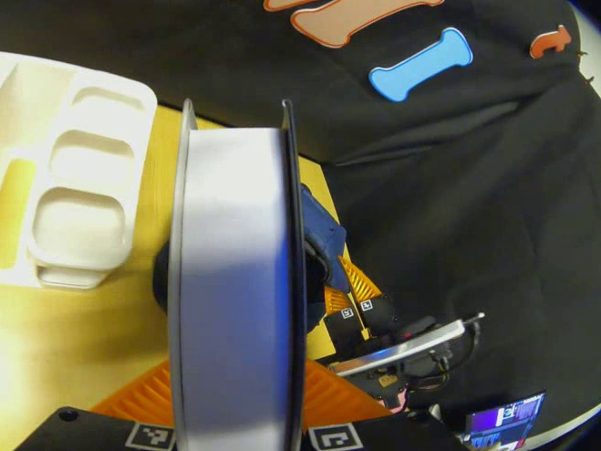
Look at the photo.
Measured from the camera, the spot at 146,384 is 9 cm away.
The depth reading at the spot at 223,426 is 7 cm.
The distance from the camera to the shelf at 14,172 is 26 cm.
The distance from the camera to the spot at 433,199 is 92 cm.
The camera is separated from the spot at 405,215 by 98 cm.
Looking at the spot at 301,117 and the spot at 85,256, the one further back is the spot at 301,117.
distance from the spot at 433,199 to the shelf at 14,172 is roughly 109 cm
